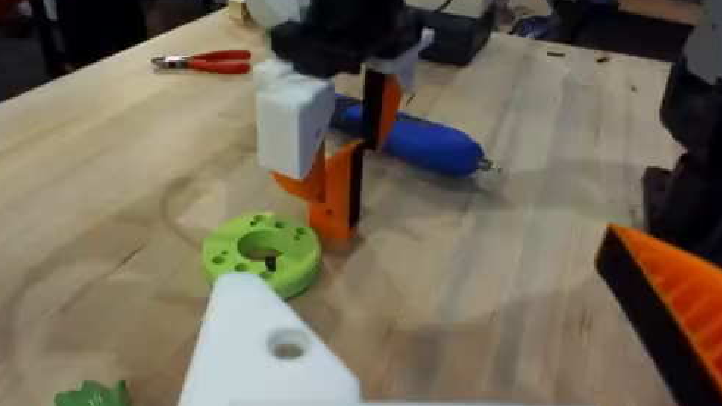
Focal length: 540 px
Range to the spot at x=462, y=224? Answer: About 480 mm.
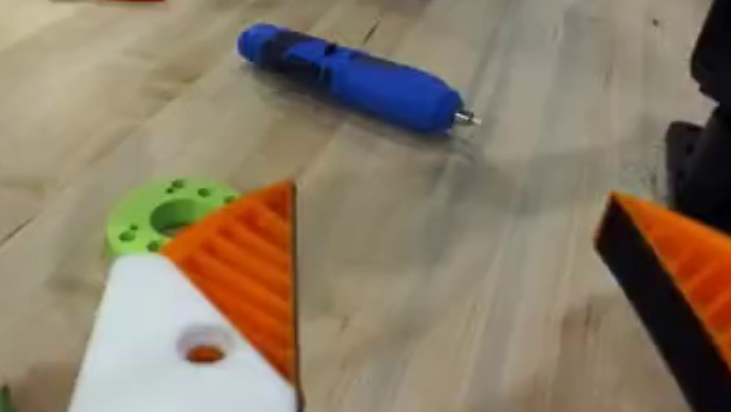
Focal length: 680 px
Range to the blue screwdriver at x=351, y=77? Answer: About 540 mm.
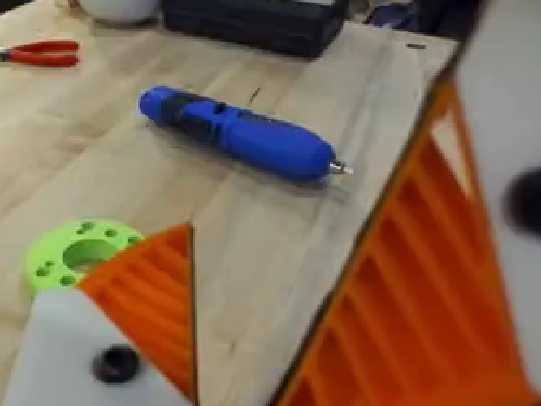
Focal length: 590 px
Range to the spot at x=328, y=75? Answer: About 773 mm.
